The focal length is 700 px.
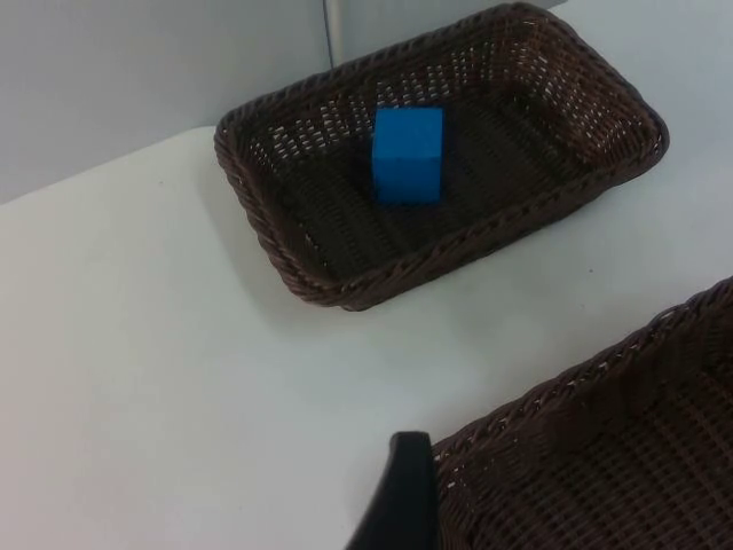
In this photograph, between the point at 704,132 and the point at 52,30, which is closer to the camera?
the point at 52,30

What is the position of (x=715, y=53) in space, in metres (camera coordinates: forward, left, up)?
(0.632, -0.307, 0.209)

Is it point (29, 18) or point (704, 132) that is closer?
point (29, 18)

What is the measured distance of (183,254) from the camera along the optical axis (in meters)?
0.544

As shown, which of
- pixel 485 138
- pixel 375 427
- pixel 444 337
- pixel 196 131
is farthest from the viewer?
pixel 196 131

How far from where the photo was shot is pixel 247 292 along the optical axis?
52.4cm

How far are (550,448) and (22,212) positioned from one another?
1.465 ft

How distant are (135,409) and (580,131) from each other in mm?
389

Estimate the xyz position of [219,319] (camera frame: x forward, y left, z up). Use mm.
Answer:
(513, 111, -23)

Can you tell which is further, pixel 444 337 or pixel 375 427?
pixel 444 337

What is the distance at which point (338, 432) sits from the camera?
46.3cm

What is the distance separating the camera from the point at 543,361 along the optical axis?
1.581 ft

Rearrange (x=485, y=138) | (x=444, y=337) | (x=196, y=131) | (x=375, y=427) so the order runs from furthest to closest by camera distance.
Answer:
(x=196, y=131) → (x=485, y=138) → (x=444, y=337) → (x=375, y=427)

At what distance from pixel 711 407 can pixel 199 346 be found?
0.343 meters

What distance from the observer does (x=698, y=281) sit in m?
0.509

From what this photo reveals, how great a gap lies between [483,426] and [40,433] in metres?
0.295

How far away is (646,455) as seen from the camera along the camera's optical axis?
43.3 cm

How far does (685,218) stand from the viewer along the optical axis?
0.539 metres

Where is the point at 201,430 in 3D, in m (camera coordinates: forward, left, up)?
(0.469, 0.113, -0.095)

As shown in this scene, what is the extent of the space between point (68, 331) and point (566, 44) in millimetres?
434

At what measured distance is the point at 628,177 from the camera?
0.485m

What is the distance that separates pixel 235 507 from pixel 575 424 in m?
0.215

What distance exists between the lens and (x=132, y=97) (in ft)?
1.846
